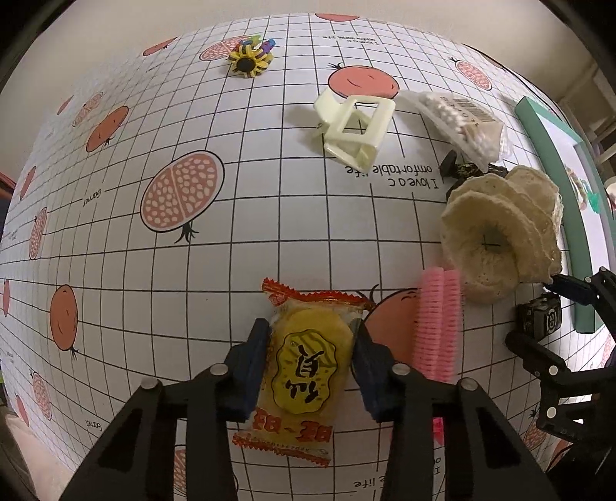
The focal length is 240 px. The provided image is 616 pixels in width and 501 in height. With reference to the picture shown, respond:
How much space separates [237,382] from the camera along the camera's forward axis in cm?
7.0

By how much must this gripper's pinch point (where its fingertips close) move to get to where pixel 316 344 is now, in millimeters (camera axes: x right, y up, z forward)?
(3, 4, -39)

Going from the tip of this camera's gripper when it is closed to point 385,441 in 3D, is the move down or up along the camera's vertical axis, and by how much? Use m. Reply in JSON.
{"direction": "down", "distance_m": 0.073}

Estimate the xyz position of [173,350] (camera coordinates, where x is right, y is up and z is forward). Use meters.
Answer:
(-0.083, -0.052, 0.123)

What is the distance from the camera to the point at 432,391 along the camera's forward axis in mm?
63

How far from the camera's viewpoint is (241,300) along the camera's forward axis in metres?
0.129

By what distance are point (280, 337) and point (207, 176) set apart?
0.115 metres

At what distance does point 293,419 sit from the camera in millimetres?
86

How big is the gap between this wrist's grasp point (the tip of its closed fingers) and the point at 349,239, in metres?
0.055

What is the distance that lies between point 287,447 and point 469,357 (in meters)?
0.121

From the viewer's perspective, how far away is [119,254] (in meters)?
0.131

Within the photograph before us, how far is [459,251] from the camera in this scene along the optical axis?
0.401 ft

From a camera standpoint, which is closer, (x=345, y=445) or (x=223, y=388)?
(x=223, y=388)

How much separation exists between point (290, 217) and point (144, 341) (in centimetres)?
12.5

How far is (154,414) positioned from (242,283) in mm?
90

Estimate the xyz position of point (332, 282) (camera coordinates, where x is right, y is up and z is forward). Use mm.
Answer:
(13, -9, 129)

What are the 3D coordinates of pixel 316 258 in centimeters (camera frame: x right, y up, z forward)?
(0.4, 0.4, 13.2)

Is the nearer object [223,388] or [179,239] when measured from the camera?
[223,388]

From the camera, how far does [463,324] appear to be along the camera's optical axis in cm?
12.4

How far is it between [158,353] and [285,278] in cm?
9.6

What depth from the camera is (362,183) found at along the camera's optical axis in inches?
5.48

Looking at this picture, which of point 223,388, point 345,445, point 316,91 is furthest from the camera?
point 316,91

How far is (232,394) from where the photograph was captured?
0.065 metres

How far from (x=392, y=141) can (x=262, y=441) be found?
198mm

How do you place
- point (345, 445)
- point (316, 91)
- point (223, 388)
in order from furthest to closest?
point (316, 91), point (345, 445), point (223, 388)

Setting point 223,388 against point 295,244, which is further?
point 295,244

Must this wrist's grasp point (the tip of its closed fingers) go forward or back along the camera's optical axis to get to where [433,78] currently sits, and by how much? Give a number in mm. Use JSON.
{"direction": "forward", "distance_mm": 34}
